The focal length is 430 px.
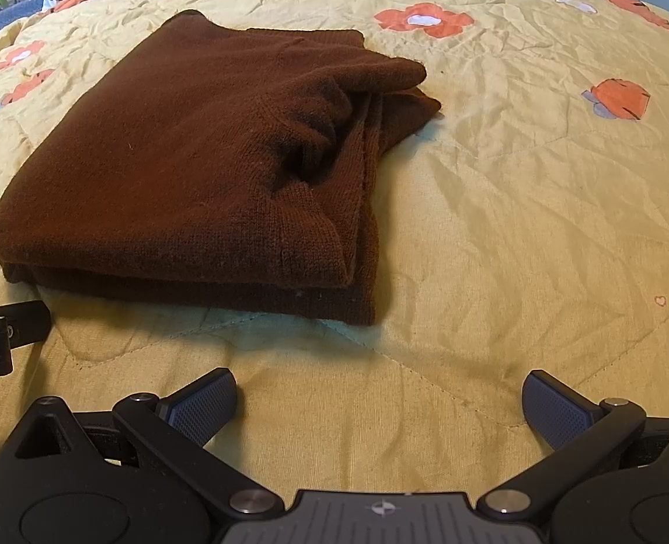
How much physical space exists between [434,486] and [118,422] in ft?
0.303

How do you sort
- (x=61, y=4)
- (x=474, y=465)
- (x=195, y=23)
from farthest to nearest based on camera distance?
1. (x=61, y=4)
2. (x=195, y=23)
3. (x=474, y=465)

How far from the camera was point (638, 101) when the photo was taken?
26.3 centimetres

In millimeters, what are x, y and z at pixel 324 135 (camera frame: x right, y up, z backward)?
(-5, 56, -174)

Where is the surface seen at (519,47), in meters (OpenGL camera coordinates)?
(0.159, 0.201, -0.323)

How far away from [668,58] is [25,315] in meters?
0.593

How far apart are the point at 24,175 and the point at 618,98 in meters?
0.398

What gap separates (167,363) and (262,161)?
3.27 inches

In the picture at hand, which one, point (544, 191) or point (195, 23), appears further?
point (195, 23)

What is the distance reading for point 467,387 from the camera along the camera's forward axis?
0.141 meters

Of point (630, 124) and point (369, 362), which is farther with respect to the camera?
point (630, 124)

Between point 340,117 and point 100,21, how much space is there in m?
0.536

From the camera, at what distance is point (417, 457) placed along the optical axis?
12.7cm

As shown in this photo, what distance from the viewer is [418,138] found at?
0.765ft

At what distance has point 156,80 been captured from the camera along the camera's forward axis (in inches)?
9.05

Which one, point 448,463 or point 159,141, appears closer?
point 448,463

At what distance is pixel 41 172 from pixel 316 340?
0.161 meters

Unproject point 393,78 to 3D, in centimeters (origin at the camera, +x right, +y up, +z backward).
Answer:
(2.8, 9.9, -20.5)

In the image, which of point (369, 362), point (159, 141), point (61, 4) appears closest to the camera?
point (369, 362)

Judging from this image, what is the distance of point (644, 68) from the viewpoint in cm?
31.0

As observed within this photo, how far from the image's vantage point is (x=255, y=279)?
0.458 feet

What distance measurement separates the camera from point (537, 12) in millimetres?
395

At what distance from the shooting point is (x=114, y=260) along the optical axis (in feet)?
0.482
